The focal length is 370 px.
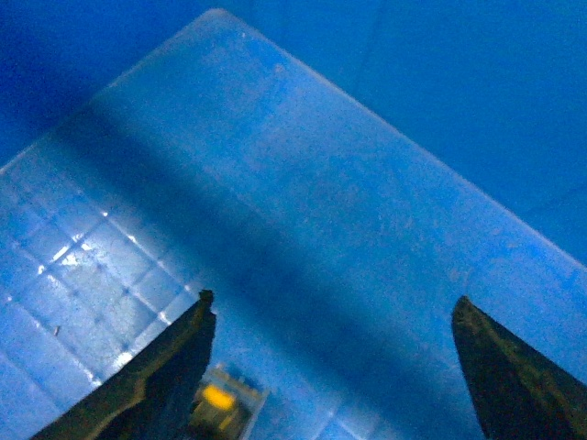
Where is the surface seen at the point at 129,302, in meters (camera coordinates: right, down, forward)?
(-0.096, 0.041, 0.207)

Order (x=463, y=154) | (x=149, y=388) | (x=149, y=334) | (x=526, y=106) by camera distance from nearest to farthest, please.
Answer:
(x=149, y=388) < (x=526, y=106) < (x=149, y=334) < (x=463, y=154)

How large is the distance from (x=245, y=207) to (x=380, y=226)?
0.279 ft

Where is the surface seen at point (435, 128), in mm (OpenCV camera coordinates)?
(85, -65, 231)

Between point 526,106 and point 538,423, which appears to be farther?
point 526,106

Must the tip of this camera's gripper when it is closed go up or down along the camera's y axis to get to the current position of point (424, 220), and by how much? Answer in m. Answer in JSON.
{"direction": "up", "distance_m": 0.029}

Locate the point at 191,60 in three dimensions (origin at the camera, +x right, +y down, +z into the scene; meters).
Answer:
(-0.077, -0.120, 0.258)

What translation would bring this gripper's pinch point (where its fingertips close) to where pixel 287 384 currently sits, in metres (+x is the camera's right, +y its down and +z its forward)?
(-0.016, 0.061, 0.099)

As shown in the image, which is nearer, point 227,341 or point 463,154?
point 227,341

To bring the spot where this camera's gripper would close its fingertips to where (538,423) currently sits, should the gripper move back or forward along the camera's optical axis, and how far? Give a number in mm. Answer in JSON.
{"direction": "back", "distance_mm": 31}

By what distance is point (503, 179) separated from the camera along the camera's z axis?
22.7 cm

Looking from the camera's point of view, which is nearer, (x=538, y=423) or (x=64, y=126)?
(x=538, y=423)

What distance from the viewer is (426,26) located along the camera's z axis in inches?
7.16

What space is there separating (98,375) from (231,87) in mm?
195

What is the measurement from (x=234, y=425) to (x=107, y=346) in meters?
0.081

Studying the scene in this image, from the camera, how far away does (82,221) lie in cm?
22.1

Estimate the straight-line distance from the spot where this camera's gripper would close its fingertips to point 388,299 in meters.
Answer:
0.126

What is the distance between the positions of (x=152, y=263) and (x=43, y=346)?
0.226 ft

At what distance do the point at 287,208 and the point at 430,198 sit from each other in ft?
0.304

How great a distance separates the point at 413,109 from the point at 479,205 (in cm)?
7.5

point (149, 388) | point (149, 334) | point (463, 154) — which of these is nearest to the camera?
point (149, 388)

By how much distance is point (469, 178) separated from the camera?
24.4 cm

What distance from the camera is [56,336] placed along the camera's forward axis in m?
0.198

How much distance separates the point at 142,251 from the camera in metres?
0.218

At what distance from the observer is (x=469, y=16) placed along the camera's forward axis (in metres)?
0.165

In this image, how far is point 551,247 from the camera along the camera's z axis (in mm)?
232

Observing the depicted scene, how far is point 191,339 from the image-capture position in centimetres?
8.3
